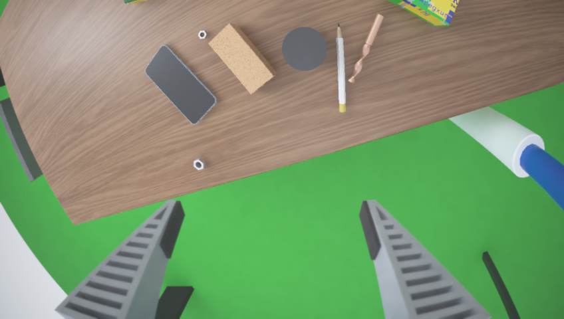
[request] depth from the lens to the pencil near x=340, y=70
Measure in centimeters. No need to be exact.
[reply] 36cm
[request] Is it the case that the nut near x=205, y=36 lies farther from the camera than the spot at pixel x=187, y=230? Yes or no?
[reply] no
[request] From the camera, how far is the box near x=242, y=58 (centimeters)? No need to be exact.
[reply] 36cm
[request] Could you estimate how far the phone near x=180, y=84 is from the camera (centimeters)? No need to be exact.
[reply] 41cm
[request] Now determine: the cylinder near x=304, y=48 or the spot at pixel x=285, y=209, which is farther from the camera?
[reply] the spot at pixel x=285, y=209
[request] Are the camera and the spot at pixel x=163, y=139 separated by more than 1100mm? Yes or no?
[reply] no
